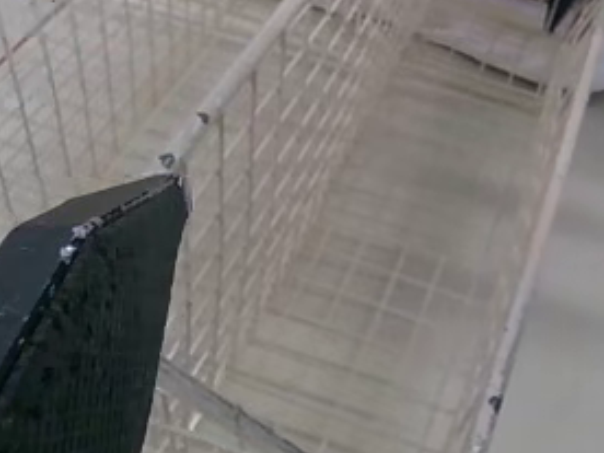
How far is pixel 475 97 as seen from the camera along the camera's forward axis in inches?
14.50

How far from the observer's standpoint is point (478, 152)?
348 mm

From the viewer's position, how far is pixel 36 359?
0.218ft

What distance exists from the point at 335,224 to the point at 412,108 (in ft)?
0.237

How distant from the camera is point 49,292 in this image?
0.070 m

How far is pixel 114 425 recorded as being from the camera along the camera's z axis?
8.2cm

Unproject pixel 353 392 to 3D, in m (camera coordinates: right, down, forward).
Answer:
(0.017, 0.052, 0.278)

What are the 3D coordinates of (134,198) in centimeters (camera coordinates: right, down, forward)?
(-1.6, -0.3, 8.8)

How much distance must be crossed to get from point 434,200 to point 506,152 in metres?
0.042

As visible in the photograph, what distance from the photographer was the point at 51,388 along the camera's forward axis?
0.226 ft

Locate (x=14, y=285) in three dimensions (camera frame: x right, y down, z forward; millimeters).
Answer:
(-22, 4, 72)

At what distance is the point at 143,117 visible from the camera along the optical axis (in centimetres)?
35.3

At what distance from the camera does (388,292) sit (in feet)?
0.996

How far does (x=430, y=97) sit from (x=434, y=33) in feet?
0.128

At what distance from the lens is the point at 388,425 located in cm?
27.0
